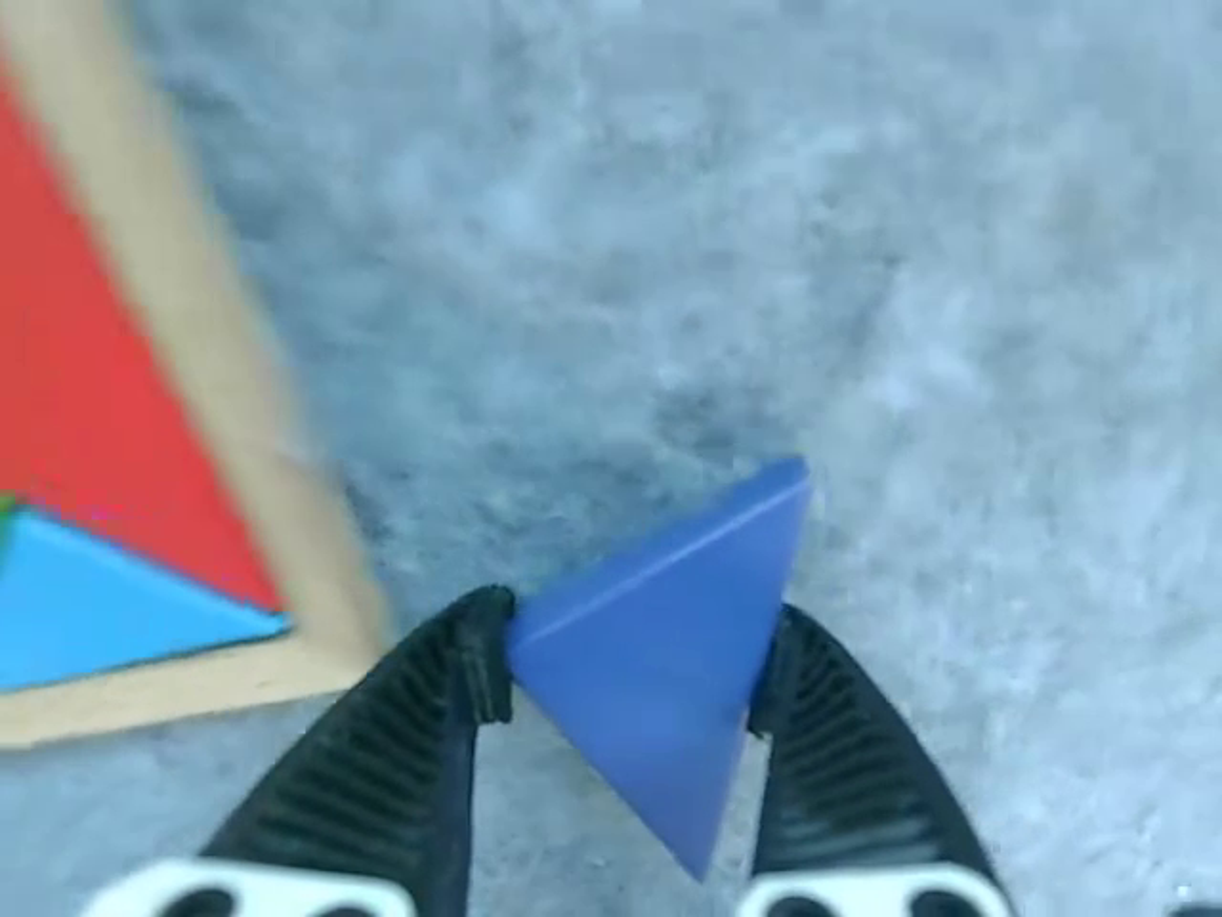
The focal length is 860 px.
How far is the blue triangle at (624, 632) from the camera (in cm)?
11.6
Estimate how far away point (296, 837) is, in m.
0.080
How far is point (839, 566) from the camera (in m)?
0.122
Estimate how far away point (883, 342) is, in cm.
10.7
